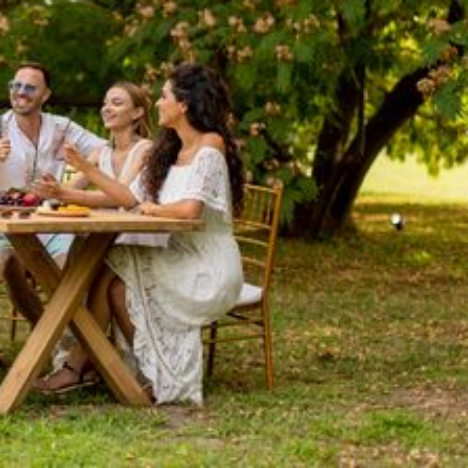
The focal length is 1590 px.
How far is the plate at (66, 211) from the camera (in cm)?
693.2
